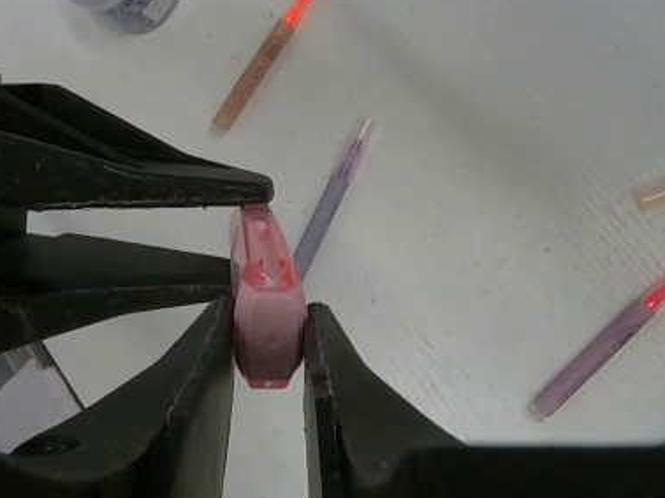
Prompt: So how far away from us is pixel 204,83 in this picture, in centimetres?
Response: I'd estimate 43.9cm.

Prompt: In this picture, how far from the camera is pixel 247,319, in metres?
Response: Around 0.132m.

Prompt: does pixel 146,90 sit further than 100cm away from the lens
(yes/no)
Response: No.

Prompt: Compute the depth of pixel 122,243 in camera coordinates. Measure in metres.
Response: Somewhere near 0.212m.

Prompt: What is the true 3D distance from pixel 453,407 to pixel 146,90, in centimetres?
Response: Somewhere around 27.9cm.

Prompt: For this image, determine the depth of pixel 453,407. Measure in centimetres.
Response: Pixel 453,407 sits about 38.8cm away.

